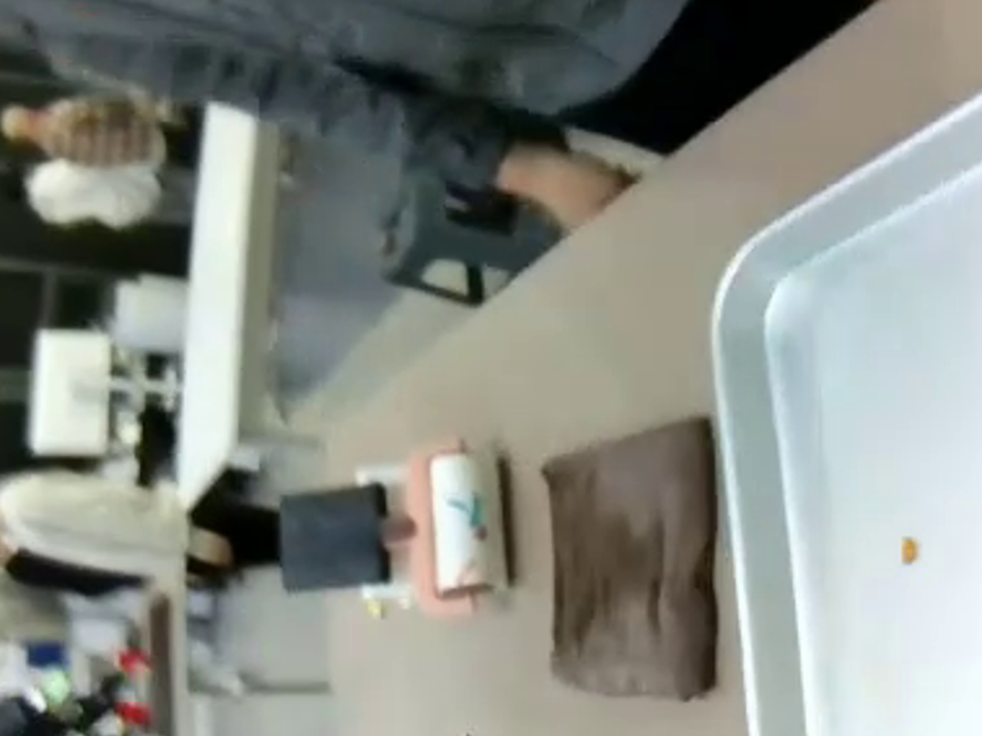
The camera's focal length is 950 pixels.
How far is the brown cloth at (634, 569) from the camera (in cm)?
57.5
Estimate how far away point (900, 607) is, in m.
0.403
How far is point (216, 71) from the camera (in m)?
0.648
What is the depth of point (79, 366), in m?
4.896
